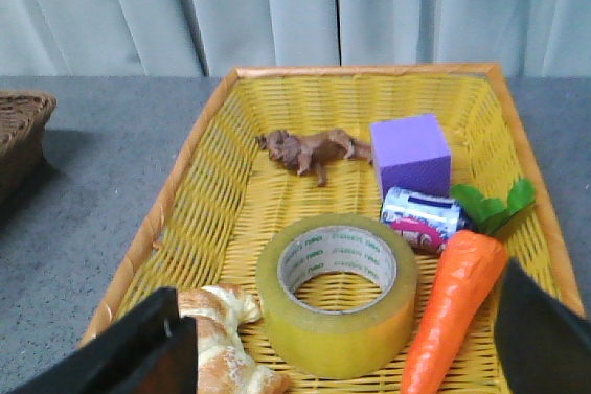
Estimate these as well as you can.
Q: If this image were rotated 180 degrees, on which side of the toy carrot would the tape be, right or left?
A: Right
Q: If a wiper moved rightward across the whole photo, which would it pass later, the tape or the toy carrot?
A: The toy carrot
